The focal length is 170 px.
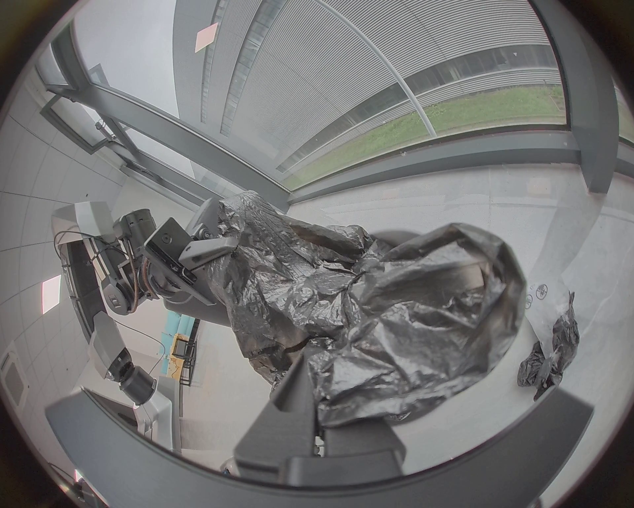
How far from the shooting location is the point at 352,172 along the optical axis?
69.0cm

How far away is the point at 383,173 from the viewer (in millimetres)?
544

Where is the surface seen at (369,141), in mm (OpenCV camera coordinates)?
(187, -403, 529)

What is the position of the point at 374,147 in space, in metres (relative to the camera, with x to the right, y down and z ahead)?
(0.212, -0.389, 0.546)

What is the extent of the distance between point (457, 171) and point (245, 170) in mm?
1144

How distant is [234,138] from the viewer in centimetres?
80.3

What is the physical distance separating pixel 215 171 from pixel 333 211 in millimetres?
816

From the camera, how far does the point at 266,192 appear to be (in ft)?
3.755

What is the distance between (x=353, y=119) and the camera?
0.469 m

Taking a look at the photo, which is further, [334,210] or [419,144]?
[334,210]

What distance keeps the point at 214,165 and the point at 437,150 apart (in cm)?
117.0

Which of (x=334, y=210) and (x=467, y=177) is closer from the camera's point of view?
(x=467, y=177)

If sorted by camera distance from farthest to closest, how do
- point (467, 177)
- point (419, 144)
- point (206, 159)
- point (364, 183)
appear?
point (206, 159), point (364, 183), point (419, 144), point (467, 177)

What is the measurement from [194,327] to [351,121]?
13.346 feet

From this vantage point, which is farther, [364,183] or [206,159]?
[206,159]

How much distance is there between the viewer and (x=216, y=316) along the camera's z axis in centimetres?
36.8

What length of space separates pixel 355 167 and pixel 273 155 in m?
0.468

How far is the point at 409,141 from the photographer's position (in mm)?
448

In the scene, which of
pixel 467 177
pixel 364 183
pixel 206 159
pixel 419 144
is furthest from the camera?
pixel 206 159

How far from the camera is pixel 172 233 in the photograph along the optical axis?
0.153 m

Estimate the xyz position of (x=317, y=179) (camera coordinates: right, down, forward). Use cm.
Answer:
(0.8, -42.5, 92.0)

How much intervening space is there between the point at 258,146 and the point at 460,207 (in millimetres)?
951

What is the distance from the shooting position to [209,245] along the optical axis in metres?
0.148
